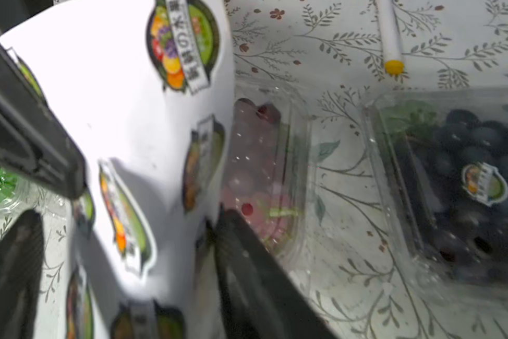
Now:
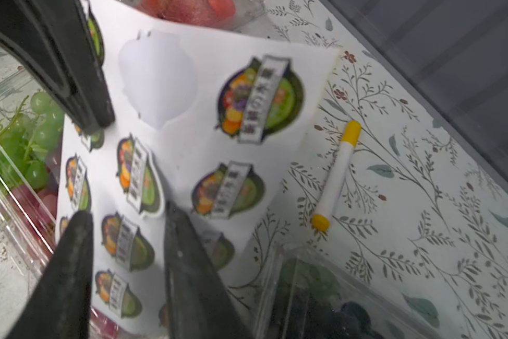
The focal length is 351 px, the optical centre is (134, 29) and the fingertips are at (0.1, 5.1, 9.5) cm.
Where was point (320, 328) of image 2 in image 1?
[436, 149]
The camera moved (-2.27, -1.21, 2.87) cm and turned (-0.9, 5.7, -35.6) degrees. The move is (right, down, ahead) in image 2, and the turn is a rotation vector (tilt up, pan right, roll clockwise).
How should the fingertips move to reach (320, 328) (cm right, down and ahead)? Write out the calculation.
In image 1: (436, 149)
Lens distortion: small, but non-square pixels can throw off triangulation
Depth ≈ 23.4 cm
Right of the camera ≈ 12.5 cm
Down from the camera ≈ 18.6 cm
Offset = (right, down, depth) − fingertips = (12.5, 18.6, 23.4) − (0.1, 5.1, 9.5) = (12.4, 13.5, 13.9) cm
Between the fingers? no
